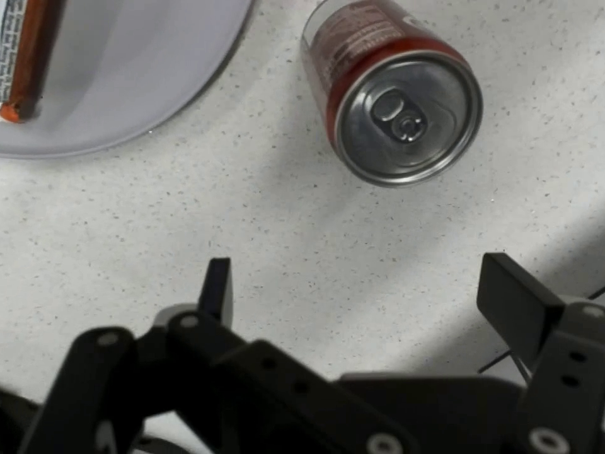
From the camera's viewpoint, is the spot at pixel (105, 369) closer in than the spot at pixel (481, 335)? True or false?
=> true
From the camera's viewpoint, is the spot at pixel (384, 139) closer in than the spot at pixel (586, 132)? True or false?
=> true
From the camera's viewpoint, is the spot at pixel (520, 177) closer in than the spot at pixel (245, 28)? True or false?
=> false
